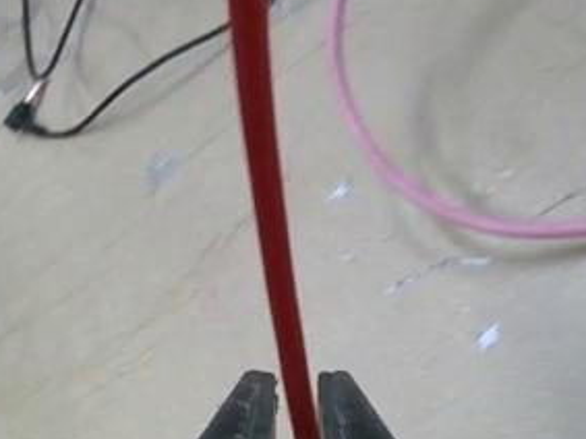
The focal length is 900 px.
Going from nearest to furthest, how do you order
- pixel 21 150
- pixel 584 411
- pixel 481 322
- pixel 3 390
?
pixel 584 411 → pixel 481 322 → pixel 3 390 → pixel 21 150

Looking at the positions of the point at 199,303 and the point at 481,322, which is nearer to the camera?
the point at 481,322

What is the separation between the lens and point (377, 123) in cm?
27.6

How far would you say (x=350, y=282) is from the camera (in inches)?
10.13

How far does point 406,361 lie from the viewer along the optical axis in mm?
235

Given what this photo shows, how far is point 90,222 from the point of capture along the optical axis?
345 millimetres

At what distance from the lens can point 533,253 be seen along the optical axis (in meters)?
0.226

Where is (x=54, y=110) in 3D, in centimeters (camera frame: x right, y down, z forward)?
(-10.2, -4.6, 39.2)

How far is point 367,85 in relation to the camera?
285mm

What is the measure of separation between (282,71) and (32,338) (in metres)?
0.137

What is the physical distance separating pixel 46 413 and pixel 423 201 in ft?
0.532

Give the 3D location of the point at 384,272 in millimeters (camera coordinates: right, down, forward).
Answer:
(25, 15, 252)

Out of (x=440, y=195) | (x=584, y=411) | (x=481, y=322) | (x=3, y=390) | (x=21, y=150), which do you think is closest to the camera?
(x=584, y=411)

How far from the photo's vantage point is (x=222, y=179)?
0.308 metres

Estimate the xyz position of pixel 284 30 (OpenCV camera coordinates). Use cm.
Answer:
(-0.3, -6.5, 31.9)

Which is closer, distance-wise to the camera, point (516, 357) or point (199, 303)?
point (516, 357)

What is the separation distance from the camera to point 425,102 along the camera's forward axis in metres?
0.267

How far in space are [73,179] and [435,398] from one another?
195mm

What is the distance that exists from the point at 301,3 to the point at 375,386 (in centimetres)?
14.6

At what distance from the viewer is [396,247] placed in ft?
0.829

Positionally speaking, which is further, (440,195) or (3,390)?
(3,390)

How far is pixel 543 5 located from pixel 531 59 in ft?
0.056

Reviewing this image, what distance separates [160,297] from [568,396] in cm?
14.7
